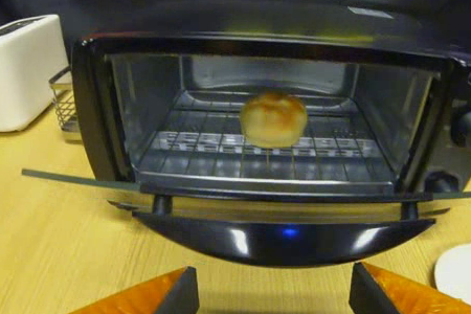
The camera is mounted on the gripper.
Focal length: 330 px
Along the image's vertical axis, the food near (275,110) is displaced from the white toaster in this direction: down.
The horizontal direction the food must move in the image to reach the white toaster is left.
